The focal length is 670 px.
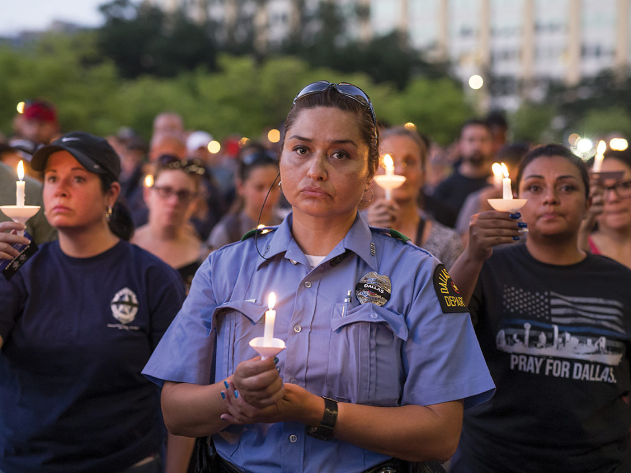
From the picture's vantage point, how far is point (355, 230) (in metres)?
2.51

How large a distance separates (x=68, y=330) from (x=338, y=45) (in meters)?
61.7

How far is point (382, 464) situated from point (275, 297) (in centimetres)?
69

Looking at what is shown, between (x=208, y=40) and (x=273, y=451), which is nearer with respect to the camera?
(x=273, y=451)

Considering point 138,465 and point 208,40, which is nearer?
point 138,465

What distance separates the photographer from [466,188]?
24.1ft

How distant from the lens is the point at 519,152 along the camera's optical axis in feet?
20.5

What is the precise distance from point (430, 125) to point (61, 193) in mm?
48078

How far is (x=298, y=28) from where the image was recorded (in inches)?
2714

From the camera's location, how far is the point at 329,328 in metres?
2.32

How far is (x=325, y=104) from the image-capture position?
8.13 ft

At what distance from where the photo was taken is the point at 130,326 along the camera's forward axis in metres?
3.27

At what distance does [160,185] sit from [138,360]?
2.27m

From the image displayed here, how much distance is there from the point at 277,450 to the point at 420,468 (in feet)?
1.68

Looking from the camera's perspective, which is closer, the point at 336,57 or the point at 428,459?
the point at 428,459

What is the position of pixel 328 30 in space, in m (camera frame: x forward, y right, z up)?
(66.00, 1.27, 20.24)

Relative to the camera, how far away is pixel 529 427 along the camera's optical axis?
3.16m

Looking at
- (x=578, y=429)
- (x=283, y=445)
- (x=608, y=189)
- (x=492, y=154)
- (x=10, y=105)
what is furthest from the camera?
(x=10, y=105)

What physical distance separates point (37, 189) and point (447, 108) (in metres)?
48.0

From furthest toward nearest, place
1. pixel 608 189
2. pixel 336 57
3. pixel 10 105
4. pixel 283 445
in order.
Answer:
1. pixel 336 57
2. pixel 10 105
3. pixel 608 189
4. pixel 283 445

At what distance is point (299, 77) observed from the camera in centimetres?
4509

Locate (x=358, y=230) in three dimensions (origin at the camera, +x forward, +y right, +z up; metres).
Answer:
(2.52, 0.16, 0.02)

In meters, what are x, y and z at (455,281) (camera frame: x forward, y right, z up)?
(3.14, 0.65, -0.21)
